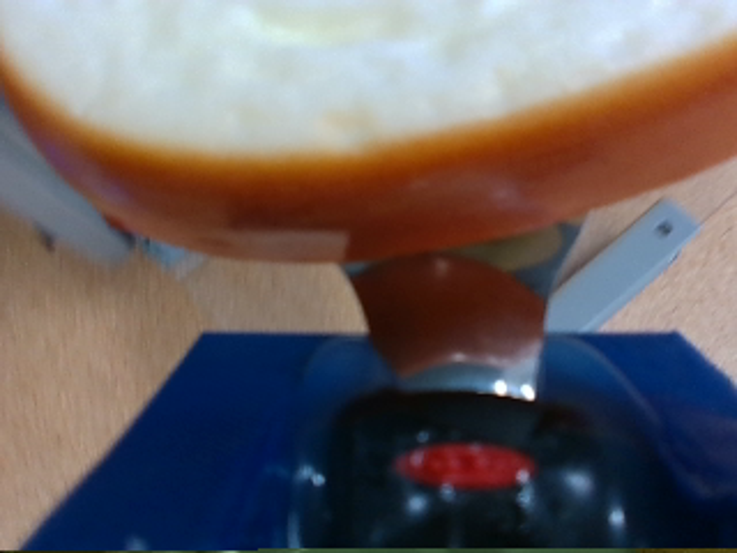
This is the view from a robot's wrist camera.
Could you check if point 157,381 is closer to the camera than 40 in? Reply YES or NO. YES.
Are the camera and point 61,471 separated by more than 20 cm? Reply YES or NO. YES.
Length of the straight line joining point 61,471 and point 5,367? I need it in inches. About 2.7 in, straight-line.
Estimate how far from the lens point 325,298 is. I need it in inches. It's roughly 15.6 in from the lens.
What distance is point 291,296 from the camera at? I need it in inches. 15.7 in, roughly.
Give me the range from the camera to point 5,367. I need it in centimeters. That's 39.7 cm.
